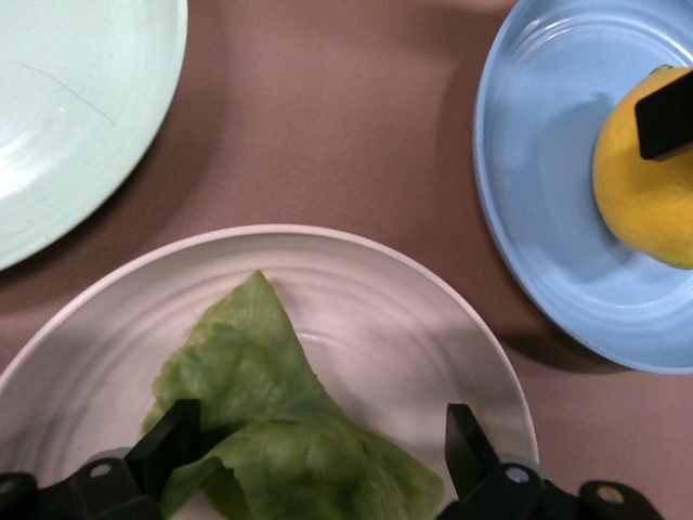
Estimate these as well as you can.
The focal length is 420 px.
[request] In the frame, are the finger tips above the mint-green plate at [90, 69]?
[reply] No.
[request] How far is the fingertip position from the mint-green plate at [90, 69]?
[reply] Distance is 16.0 cm.
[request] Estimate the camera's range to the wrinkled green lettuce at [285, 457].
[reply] I'd estimate 13.5 cm.
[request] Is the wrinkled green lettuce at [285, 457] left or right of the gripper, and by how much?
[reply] Just about 1.0 cm left.
